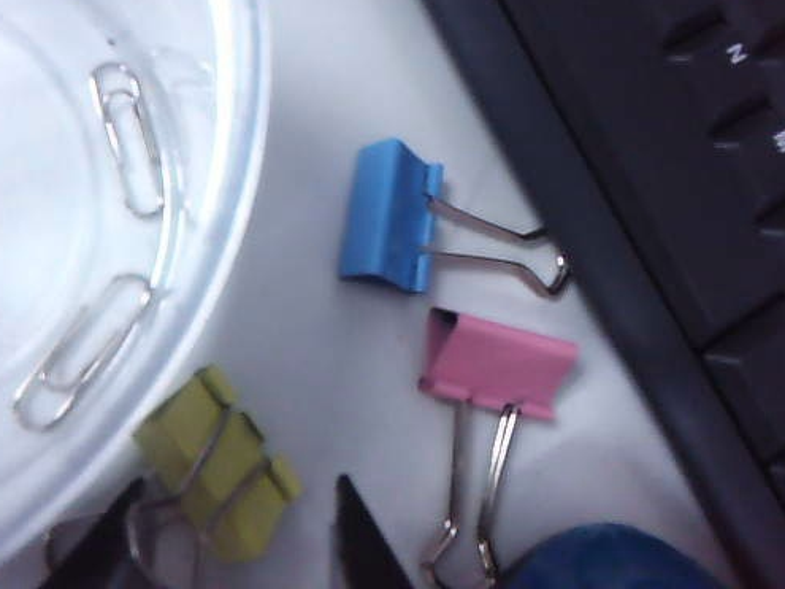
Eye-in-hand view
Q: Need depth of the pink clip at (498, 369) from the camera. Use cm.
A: 13.2 cm
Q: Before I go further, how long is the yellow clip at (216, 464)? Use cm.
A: 2.7 cm
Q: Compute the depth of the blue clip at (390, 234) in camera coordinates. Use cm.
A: 12.8 cm
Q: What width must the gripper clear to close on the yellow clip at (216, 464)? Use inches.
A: 0.7 in
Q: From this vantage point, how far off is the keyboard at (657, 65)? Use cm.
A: 13.8 cm
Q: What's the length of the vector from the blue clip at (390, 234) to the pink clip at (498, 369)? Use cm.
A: 3.2 cm
